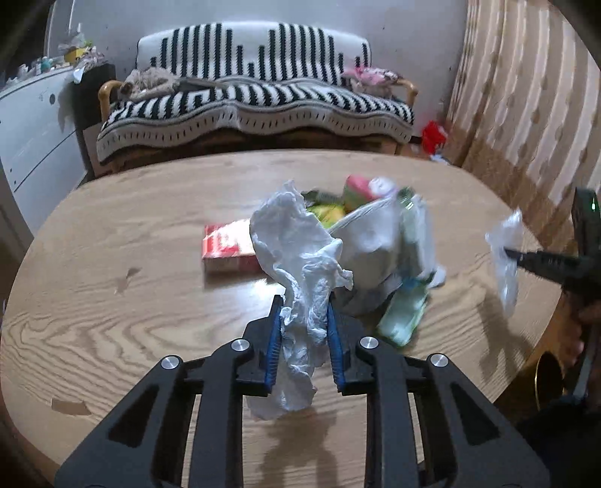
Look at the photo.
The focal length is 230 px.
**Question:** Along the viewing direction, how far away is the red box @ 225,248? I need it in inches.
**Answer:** Its depth is about 8.7 in.

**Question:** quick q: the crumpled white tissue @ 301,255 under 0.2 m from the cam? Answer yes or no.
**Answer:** Yes

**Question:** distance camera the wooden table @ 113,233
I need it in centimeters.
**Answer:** About 25.0 cm from the camera.

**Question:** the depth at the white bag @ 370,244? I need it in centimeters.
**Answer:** About 15.1 cm.

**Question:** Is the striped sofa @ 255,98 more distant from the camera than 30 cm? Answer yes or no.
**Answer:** Yes

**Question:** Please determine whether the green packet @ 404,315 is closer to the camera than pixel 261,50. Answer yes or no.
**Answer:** Yes

